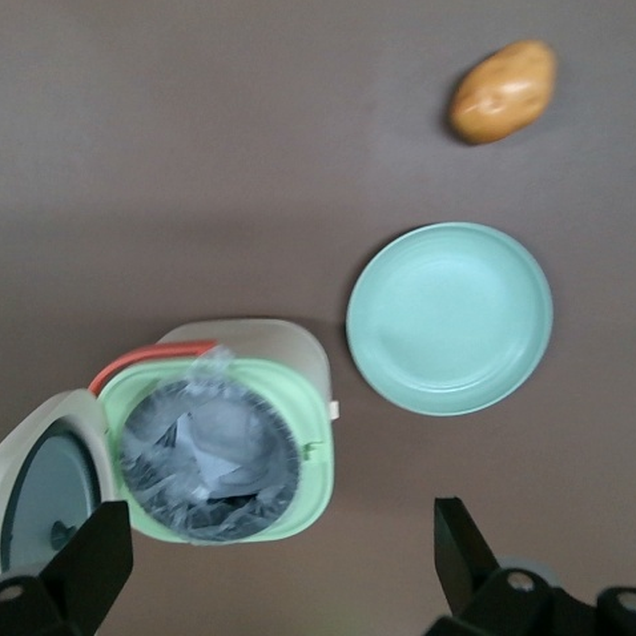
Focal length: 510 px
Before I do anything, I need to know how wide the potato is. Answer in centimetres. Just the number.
7

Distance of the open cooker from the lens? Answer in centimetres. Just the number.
38

